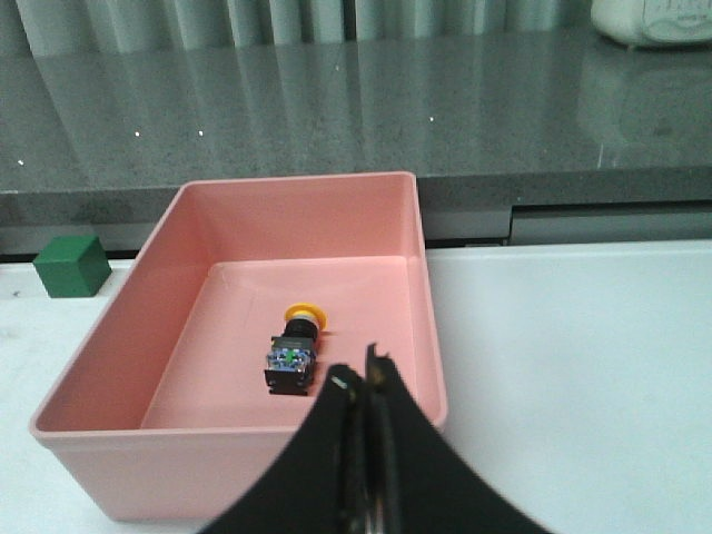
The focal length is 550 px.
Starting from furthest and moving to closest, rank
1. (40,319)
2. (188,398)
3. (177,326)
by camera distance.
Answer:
(40,319) > (177,326) > (188,398)

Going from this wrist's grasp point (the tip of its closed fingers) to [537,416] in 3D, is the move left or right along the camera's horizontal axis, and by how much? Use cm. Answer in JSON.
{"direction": "right", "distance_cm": 13.8}

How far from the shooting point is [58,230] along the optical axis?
0.622 meters

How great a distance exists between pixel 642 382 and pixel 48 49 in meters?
1.220

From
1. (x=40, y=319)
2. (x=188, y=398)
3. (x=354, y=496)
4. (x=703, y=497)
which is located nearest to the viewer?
(x=354, y=496)

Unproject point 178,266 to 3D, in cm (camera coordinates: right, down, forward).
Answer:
(-16.5, 1.2, 52.2)

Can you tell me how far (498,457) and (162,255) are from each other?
32.5 centimetres

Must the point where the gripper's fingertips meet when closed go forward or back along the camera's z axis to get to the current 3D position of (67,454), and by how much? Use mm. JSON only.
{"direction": "forward", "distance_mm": 203}

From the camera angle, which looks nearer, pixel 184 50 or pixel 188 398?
pixel 188 398

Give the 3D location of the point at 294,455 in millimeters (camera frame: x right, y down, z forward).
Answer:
(-8, 29, 79)

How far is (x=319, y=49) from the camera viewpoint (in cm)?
103.0

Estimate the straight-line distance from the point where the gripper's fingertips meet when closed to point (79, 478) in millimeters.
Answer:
297

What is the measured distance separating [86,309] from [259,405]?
24.4 cm

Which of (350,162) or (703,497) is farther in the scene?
(350,162)

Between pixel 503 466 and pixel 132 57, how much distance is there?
100.5 centimetres

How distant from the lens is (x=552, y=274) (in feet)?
1.855

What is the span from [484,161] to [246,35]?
72.3 centimetres

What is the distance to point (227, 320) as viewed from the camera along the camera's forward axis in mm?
530

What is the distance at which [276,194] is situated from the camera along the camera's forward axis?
561 millimetres

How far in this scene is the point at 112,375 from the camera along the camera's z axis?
39.6cm

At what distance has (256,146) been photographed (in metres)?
0.658

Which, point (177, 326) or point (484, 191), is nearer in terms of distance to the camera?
point (177, 326)

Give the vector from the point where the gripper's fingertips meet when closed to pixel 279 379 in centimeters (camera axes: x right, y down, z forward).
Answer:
(-6.1, 6.8, 32.1)

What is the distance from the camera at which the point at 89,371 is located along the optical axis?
0.369 meters

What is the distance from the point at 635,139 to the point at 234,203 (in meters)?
0.440

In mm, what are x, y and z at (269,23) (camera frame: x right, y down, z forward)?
(-169, -469, 1124)

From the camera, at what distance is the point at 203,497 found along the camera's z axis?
34.7 centimetres
